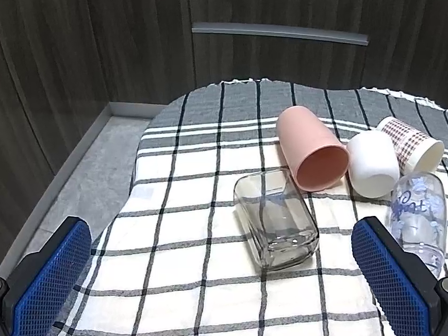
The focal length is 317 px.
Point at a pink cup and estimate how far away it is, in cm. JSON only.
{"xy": [310, 149], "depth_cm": 34.9}
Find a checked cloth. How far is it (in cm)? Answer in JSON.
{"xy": [204, 326], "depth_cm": 25.5}
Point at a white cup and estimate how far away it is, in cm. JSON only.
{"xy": [372, 162], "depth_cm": 34.4}
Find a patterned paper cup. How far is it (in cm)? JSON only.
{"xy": [413, 144], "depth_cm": 36.0}
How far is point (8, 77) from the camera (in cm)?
69.5
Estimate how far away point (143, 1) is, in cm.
99.2
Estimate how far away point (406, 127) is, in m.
0.388
